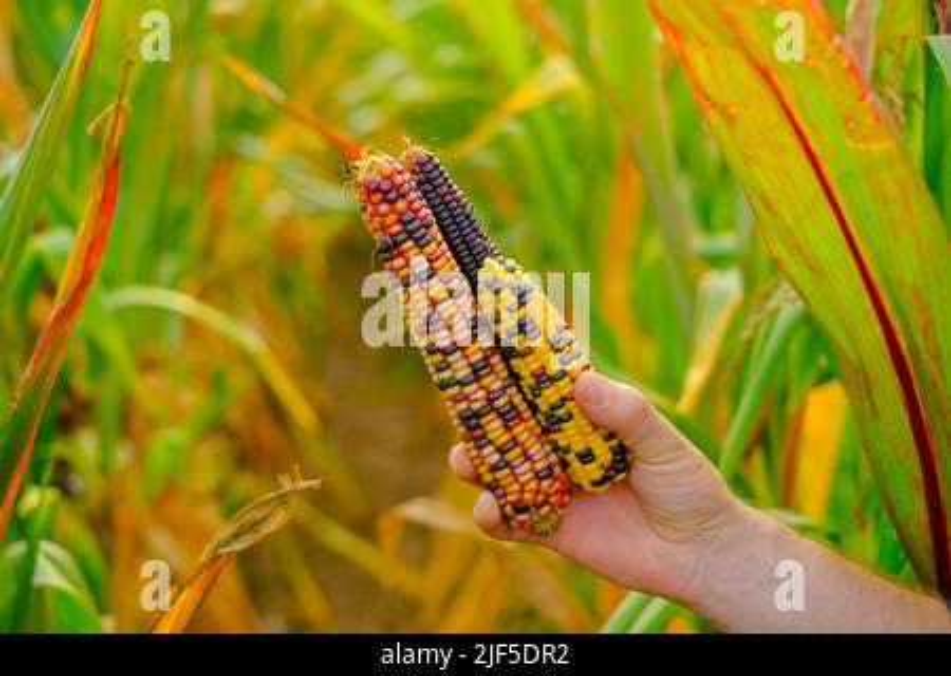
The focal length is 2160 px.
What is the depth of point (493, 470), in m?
0.99
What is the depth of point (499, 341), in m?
0.97
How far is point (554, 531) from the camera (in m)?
1.03
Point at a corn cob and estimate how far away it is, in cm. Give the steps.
Pixel: (461, 353)
Opposite edges: (368, 159), (550, 531)
Span in pixels = sqrt((550 - 368)^2 + (531 - 159)^2) = 414 px
Physical span: about 18.5 cm
Depth = focal length * physical span / span in pixels = 2160 * 18.5 / 414 = 96.5 cm
